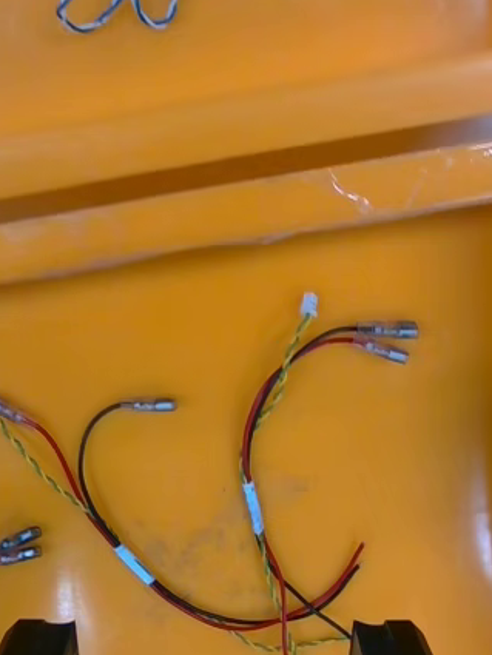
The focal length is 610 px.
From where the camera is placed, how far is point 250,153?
15.8cm

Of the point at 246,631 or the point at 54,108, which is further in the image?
the point at 246,631

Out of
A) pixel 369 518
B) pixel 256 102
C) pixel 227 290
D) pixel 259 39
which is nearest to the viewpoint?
pixel 256 102

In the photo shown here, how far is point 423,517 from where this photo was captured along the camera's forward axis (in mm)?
261

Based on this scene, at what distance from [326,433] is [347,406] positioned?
0.01 meters

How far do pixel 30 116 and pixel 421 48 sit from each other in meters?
0.14

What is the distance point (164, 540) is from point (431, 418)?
0.403 feet

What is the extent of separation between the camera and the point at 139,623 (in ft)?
0.88

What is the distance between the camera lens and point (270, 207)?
0.526 ft

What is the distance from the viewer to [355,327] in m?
0.24

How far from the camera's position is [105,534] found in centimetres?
25.2

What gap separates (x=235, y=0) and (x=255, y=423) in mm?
153

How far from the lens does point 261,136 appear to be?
15.7cm

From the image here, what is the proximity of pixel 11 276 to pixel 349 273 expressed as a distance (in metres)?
0.12

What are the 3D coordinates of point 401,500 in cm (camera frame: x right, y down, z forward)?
(6.6, 7.3, 25.8)

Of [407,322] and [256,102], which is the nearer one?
[256,102]

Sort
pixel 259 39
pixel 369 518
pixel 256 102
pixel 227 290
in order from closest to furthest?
pixel 256 102 < pixel 259 39 < pixel 227 290 < pixel 369 518

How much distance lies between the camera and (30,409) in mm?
239

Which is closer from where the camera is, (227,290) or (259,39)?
(259,39)

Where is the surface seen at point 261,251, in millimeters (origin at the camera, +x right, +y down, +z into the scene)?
(6, -28, 229)

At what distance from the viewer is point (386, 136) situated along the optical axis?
15.8 cm

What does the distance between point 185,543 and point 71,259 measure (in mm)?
149

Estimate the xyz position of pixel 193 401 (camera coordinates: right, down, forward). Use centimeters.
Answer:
(-2.1, 3.0, 24.2)
